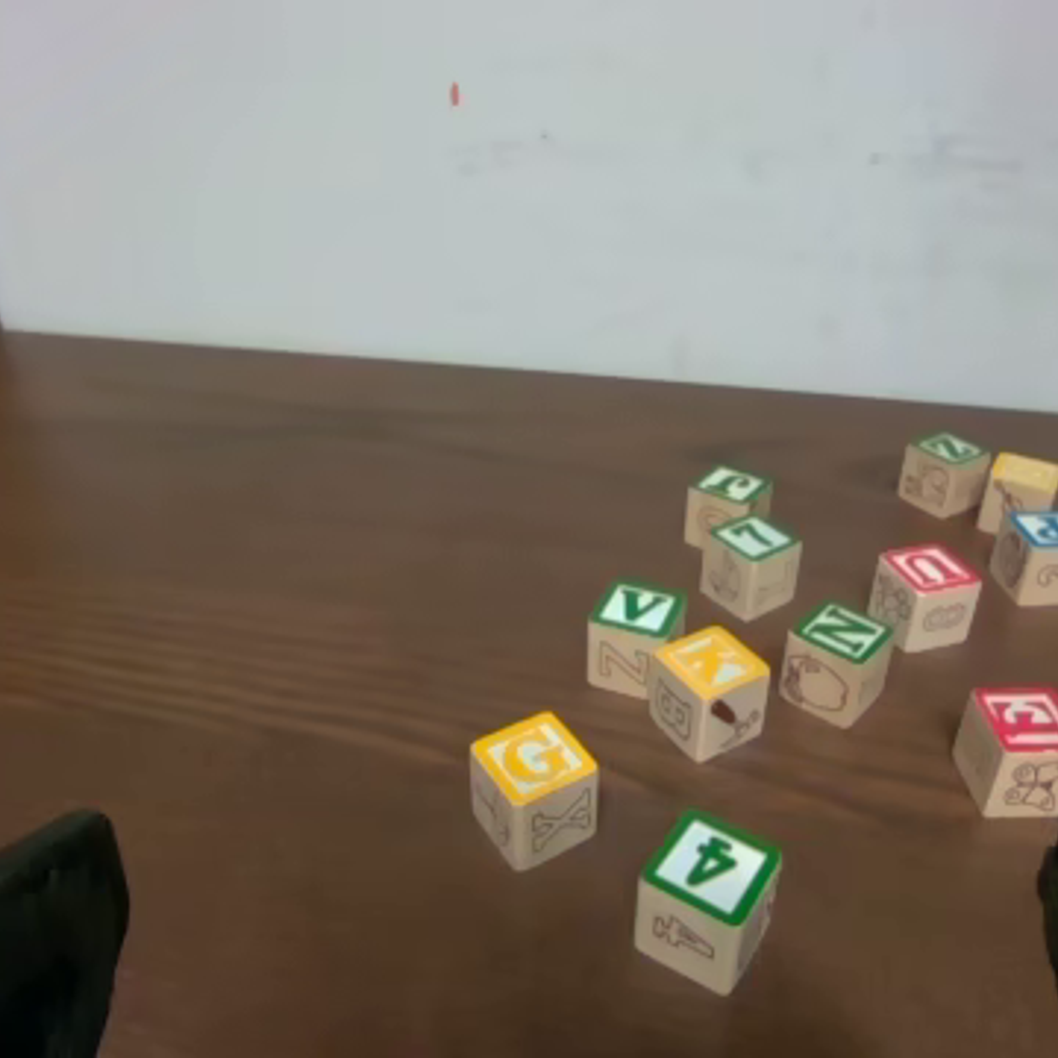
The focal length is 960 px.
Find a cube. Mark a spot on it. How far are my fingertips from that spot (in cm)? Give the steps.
Where the fingertips would meet: pixel (567, 868), depth ≈ 9.5 cm
Cube: pixel (709, 877), depth ≈ 25.6 cm
Forward = object depth − fingertip depth = 25.6 − 9.5 = 16.1 cm
Right of the fingertips ≈ 3.7 cm
Down from the fingertips ≈ 5.9 cm
Straight-line distance = √(forward² + right² + down²) = √(16.1² + 3.7² + 5.9²) = 17.5 cm
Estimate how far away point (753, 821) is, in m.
0.310
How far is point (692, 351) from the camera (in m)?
0.609
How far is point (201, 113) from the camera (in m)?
0.586
